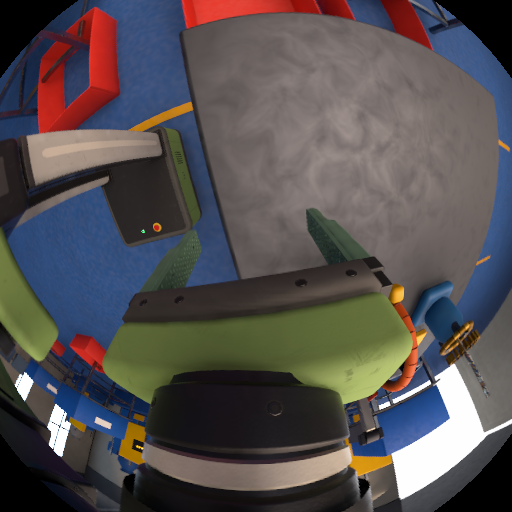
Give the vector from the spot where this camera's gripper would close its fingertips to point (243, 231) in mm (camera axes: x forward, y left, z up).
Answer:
(143, 18, 17)

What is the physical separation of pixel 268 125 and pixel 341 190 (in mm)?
162

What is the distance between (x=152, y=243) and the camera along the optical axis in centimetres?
122.3

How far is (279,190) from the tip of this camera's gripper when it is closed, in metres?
0.139

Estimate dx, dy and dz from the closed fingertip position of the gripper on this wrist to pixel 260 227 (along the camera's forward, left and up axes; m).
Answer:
(0.139, -0.012, 0.023)

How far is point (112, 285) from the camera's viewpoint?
4.731 ft

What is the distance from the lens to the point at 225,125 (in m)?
0.234

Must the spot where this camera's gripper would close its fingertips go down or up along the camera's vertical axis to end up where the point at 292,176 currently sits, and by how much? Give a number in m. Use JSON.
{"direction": "up", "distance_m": 0.101}

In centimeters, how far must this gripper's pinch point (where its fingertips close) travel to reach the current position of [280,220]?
14.5

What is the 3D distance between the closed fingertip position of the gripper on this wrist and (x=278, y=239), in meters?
0.158

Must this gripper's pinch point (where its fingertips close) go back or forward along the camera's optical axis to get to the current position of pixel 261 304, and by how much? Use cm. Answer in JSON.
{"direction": "back", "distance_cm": 12.0}

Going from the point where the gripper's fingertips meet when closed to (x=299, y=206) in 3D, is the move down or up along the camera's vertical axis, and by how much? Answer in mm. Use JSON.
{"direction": "up", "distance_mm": 57}

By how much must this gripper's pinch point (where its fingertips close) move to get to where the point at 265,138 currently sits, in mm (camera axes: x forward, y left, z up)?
(63, -19, 152)

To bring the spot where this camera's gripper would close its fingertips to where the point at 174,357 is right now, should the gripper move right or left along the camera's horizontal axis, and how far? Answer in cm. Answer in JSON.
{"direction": "left", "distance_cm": 2.1}

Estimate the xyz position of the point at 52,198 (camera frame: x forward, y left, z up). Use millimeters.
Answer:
(374, 756, 214)

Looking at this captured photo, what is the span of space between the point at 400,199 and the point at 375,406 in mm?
2268

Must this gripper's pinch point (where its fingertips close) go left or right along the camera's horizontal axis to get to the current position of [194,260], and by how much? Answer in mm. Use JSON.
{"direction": "left", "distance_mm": 53}

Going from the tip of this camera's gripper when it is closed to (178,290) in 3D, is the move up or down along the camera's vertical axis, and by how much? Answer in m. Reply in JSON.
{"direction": "down", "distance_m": 0.042}

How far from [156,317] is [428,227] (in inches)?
20.89

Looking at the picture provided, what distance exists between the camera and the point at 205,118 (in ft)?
0.743
